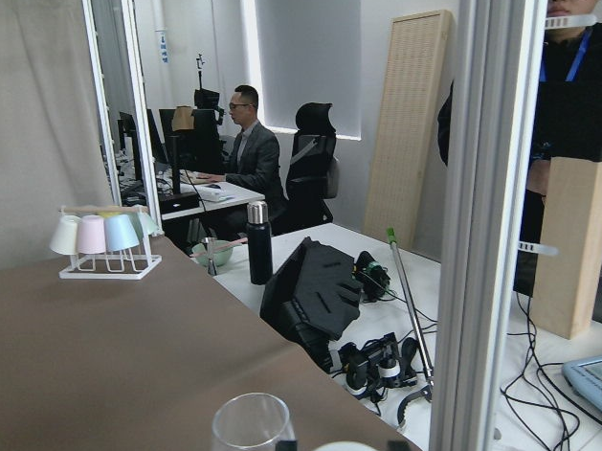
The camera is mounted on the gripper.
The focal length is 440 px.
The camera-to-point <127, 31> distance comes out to 1.26 m.
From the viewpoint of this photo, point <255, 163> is 2.81 m away.
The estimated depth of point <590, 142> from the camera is 0.85 m.
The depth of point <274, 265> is 1.44 m.
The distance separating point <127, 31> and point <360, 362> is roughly 1.11 m.
